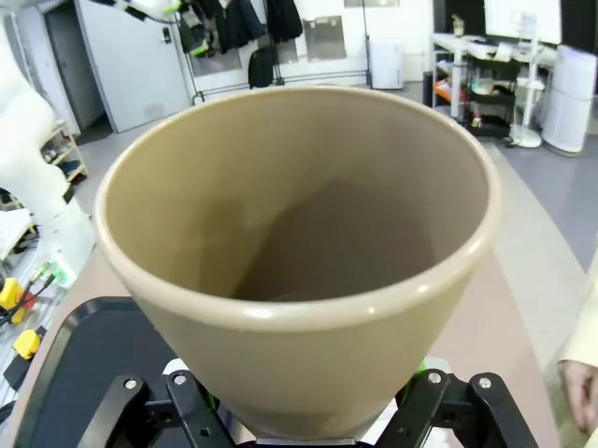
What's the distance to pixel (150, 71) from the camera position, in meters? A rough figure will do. 3.32 m
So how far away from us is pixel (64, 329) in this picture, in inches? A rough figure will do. 14 in
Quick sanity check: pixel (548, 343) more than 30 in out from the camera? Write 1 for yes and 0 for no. 1
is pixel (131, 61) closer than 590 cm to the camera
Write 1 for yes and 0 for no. 1
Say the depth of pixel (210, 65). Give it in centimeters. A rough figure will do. 343 cm
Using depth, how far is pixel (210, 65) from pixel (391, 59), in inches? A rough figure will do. 79 in
